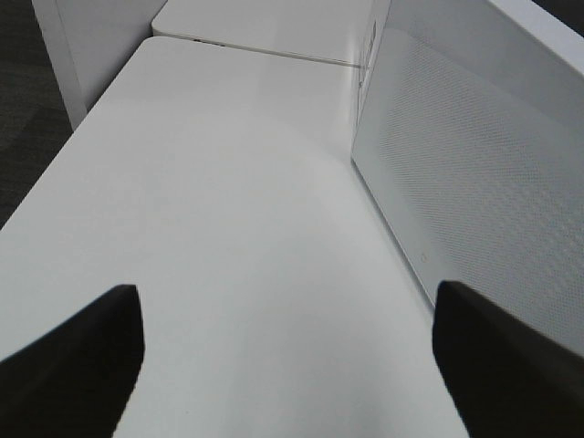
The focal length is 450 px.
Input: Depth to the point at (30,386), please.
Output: 2.8 in
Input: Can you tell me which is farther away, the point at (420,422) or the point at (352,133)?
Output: the point at (352,133)
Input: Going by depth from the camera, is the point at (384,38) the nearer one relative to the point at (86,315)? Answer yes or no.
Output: no
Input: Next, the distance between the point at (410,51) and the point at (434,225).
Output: 6.1 in
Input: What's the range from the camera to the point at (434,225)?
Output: 15.6 in
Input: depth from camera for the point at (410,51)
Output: 15.7 in
